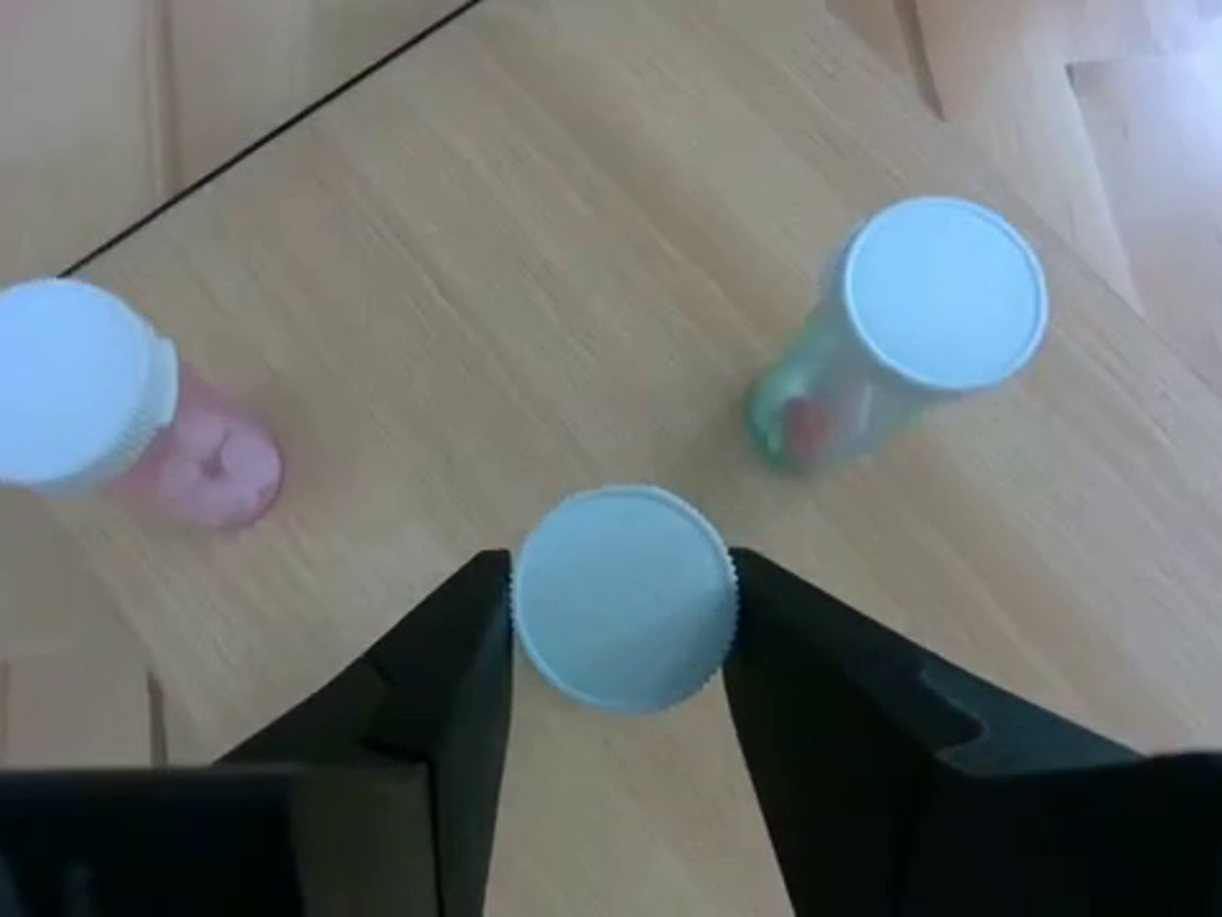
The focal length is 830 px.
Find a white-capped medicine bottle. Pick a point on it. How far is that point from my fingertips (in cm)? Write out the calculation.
Where the fingertips would meet: pixel (634, 589), depth ≈ 10.9 cm
White-capped medicine bottle: pixel (622, 594), depth ≈ 9.1 cm
Ahead = object depth − fingertip depth = 9.1 − 10.9 = -1.8 cm
Right of the fingertips ≈ -0.3 cm
Down from the fingertips ≈ -0.2 cm
Total distance = √(ahead² + right² + down²) = √((-1.8)² + (-0.3)² + (-0.2)²) = 1.8 cm
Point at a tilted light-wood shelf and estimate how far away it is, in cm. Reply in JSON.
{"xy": [510, 281], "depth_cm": 16.7}
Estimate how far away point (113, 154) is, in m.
0.22
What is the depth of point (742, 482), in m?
0.16
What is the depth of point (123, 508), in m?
0.16
